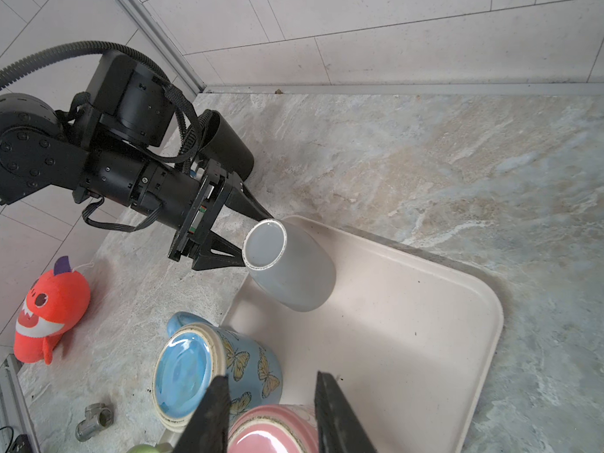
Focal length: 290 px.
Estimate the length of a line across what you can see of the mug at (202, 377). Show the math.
Real size ≈ 13.1 cm
Opposite edges: (156, 365), (279, 398)
Apparent size = √((279 - 156)² + (398 - 365)²) = 127 px
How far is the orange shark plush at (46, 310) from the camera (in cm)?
48.0
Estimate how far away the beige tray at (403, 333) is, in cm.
30.5
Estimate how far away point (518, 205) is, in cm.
29.0
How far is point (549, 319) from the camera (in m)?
0.24
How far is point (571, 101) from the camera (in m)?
0.31
